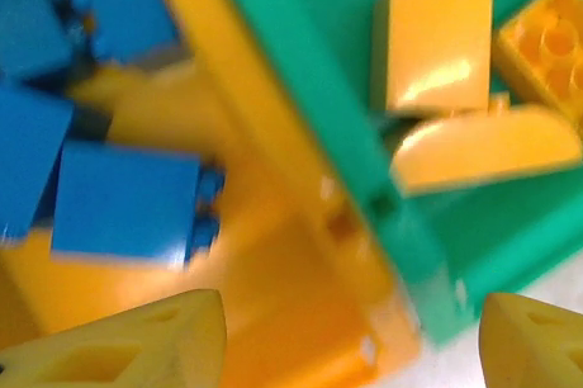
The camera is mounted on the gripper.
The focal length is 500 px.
The blue lego at (136, 206) is roughly 43 millimetres across.
Measured in 3D, the distance from the blue brick at (29, 45) to the blue lego at (136, 206) is 54 millimetres.
